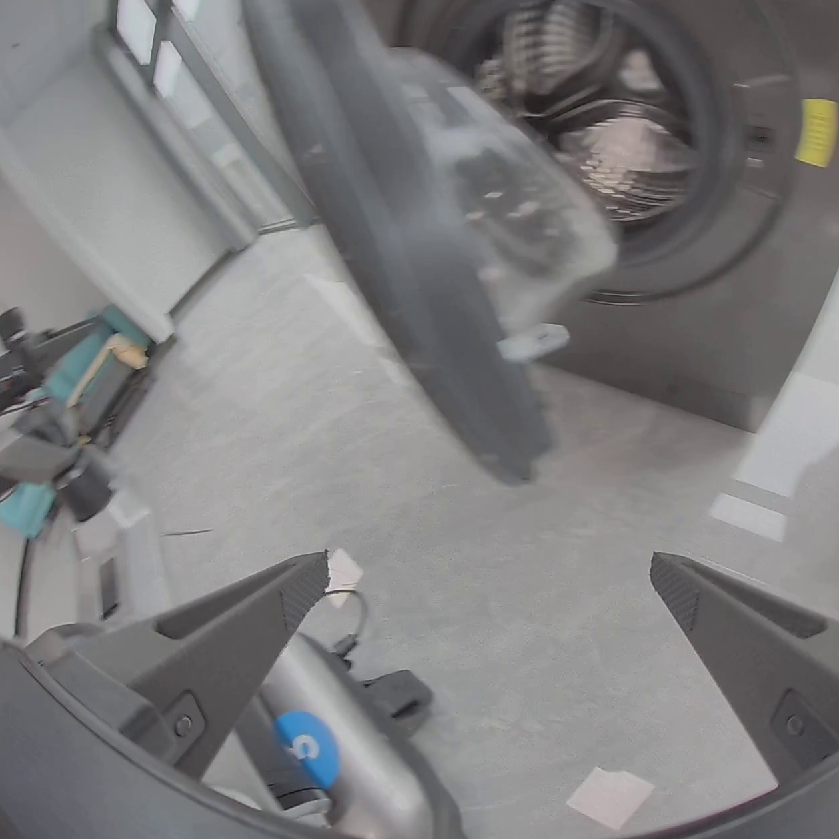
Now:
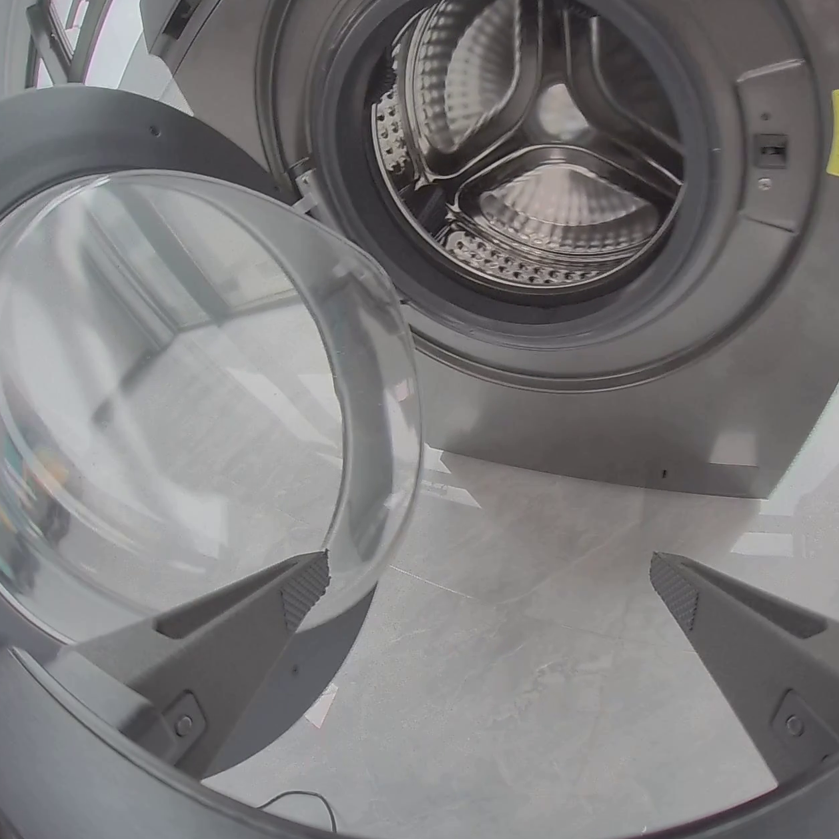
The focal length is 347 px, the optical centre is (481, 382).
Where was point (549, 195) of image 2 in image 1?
[622, 142]
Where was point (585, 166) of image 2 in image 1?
[657, 122]
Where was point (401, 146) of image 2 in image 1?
[500, 86]
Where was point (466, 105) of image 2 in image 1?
[561, 53]
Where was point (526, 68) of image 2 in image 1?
[611, 36]
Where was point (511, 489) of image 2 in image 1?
[549, 386]
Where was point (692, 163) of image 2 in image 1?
[704, 141]
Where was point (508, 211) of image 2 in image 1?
[584, 151]
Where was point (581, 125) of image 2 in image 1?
[657, 87]
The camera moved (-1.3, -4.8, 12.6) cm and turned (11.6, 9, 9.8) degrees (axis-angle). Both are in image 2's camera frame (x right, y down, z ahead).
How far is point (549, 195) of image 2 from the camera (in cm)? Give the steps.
Same point in image 1: (622, 142)
Lens distortion: too large to triangulate
Depth ~ 50.0 cm
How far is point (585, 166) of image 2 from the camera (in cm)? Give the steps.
Same point in image 1: (657, 122)
Lens distortion: too large to triangulate
Depth ~ 44.5 cm
